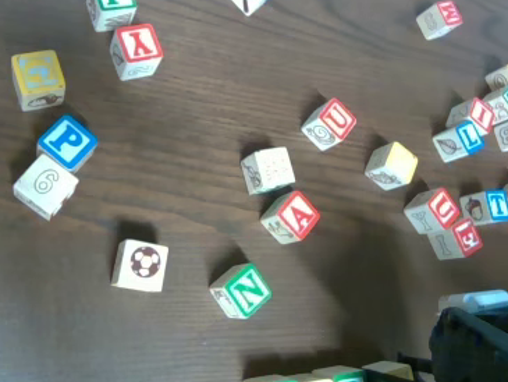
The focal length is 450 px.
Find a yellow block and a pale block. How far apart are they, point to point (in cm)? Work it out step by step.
Yellow block: at (36, 71), depth ≈ 31.1 cm
Pale block: at (142, 257), depth ≈ 30.5 cm
Offset across the image ≈ 14.6 cm
Depth offset = 31.1 − 30.5 = 0.6 cm
Distance = √(offset across the image² + depth offset²) = √(14.6² + 0.6²) = 14.6 cm
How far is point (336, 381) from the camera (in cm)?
33.3
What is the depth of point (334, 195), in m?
0.413
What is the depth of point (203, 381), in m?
0.328
